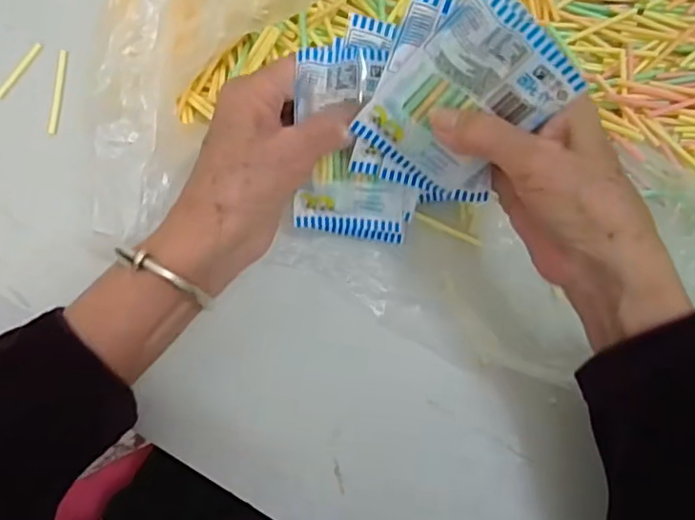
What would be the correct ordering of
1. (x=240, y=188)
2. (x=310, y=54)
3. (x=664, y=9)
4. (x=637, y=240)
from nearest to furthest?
(x=637, y=240) → (x=240, y=188) → (x=310, y=54) → (x=664, y=9)

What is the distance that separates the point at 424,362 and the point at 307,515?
11.3 centimetres

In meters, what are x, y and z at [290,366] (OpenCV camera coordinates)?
(-0.035, 0.065, 0.355)

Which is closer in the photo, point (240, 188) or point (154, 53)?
point (240, 188)

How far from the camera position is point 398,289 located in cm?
36.5

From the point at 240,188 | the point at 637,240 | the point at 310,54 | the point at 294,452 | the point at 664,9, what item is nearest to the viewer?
the point at 637,240

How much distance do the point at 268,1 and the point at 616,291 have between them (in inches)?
9.81

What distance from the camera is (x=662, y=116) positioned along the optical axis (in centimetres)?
40.1

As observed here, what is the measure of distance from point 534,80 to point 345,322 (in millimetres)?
177

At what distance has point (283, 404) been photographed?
35.1 cm

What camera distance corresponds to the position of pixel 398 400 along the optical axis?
349mm

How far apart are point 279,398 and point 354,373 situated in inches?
1.86

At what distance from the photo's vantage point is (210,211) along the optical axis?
0.883ft

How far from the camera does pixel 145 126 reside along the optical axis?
0.330 meters

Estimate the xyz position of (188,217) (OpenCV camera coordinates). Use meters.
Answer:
(-0.072, -0.019, 0.272)

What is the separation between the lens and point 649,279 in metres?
0.243

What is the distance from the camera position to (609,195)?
0.242 meters

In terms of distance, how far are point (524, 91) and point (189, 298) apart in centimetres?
18.5

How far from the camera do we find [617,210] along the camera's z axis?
24.1cm

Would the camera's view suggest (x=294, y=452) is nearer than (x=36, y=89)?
Yes

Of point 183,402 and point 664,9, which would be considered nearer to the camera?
point 183,402

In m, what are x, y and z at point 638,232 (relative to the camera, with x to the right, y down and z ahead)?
(0.123, -0.011, 0.240)
